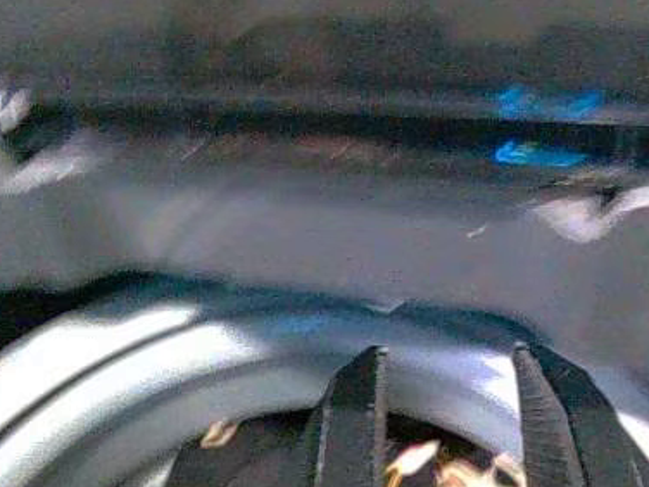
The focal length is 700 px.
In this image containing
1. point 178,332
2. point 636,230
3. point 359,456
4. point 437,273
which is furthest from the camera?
point 178,332

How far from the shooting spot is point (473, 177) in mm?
266

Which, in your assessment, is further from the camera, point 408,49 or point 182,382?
point 182,382

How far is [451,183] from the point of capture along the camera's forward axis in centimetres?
26.6

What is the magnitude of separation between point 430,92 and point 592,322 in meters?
0.113

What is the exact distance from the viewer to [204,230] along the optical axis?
1.151ft

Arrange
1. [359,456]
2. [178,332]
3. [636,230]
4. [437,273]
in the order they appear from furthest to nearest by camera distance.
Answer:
[178,332] → [437,273] → [636,230] → [359,456]

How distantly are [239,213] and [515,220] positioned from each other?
0.431 ft

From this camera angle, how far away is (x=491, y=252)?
10.79 inches

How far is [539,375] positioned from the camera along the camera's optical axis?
93 mm

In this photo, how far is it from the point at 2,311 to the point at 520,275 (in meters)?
0.307

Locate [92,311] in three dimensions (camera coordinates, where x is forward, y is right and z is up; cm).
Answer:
(42.8, -13.8, -4.1)

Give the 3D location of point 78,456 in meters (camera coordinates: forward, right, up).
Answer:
(0.445, -0.153, -0.134)

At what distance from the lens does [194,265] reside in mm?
376

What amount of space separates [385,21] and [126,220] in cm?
17.1

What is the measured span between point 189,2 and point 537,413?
0.277 metres

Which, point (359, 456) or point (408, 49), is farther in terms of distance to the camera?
point (408, 49)

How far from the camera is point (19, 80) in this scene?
371 millimetres

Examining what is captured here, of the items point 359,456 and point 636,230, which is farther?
point 636,230

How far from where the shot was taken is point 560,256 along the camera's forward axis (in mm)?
258

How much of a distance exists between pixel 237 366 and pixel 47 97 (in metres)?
0.183

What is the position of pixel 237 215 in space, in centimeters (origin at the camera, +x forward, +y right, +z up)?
(33.1, -4.0, 1.3)

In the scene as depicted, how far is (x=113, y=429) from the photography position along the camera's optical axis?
0.447 metres
